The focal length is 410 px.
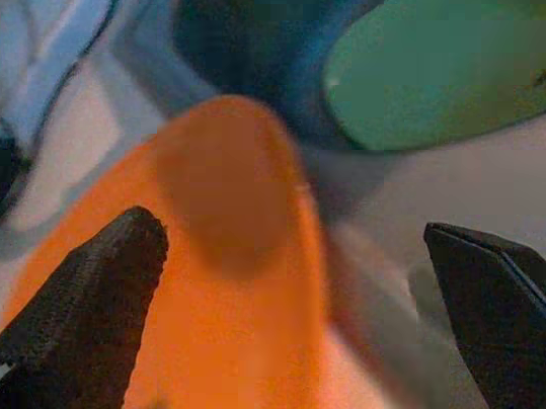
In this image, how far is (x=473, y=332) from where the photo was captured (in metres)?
0.083

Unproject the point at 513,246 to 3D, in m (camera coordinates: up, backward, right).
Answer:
(-0.008, -0.078, 0.045)

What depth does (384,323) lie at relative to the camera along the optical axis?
118 mm

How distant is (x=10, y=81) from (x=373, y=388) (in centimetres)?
45.6

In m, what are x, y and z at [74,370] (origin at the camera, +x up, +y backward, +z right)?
(-0.026, -0.063, -0.031)

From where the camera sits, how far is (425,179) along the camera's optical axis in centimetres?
13.0

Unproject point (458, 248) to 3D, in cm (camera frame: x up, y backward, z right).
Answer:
(-0.9, -8.9, 4.0)

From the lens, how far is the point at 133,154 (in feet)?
0.700

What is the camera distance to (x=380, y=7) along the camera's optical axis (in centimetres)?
41.0

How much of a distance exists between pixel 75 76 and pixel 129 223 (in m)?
0.391

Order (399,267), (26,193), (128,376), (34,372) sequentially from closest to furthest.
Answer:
1. (34,372)
2. (128,376)
3. (399,267)
4. (26,193)

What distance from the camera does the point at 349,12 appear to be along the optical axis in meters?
0.427

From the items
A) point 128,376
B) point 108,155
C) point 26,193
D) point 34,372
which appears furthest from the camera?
point 26,193

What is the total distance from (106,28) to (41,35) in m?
0.068

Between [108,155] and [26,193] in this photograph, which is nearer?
[108,155]

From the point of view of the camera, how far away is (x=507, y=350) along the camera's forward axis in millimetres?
73

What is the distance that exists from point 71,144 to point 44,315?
328mm

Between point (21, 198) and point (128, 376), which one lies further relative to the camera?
point (21, 198)

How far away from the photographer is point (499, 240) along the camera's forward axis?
3.17 inches

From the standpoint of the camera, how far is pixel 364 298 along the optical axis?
124 millimetres

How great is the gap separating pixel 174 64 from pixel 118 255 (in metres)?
0.244

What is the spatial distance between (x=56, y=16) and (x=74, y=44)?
0.098 ft

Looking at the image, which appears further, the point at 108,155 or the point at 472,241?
the point at 108,155
